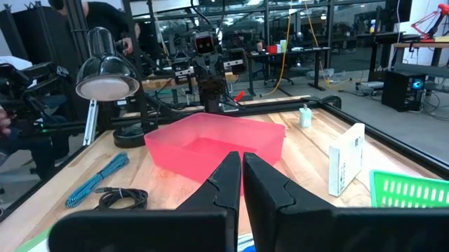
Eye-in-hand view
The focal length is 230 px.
Query: Tell me the sideways offset of the slatted green basket at (400, 191) relative to the end effector.
Result: 22.0cm right
Query: Using the camera on my hand, how far up or down is the slatted green basket at (400, 191) from where I point?
Result: 12.8cm down
